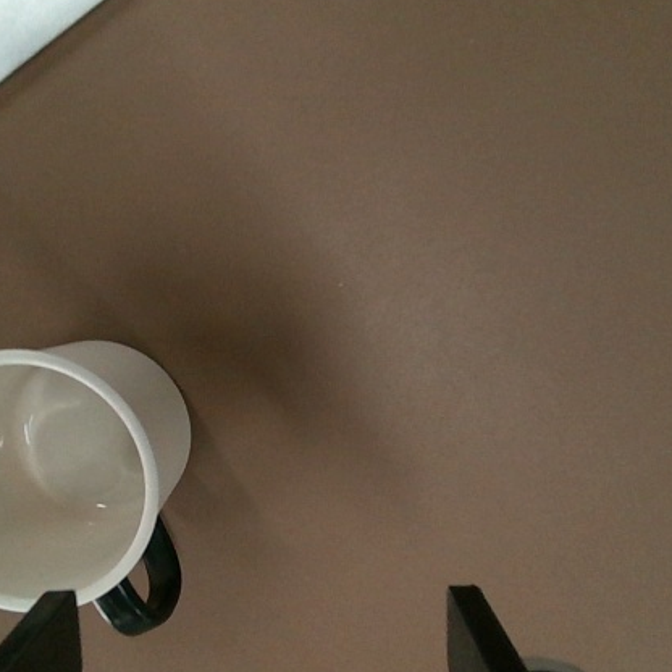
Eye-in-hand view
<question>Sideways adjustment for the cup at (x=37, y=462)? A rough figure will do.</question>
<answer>12 centimetres to the left.</answer>
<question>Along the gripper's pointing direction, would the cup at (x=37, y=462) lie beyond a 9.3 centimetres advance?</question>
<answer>Yes.</answer>
